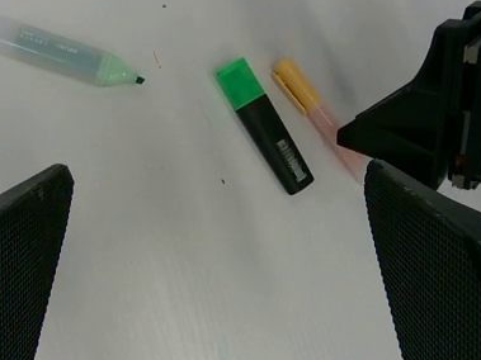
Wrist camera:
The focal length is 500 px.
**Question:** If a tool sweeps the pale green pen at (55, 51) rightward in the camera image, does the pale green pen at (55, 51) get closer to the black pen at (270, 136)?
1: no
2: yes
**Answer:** 2

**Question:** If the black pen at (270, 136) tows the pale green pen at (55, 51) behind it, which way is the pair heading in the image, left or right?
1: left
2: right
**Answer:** 2

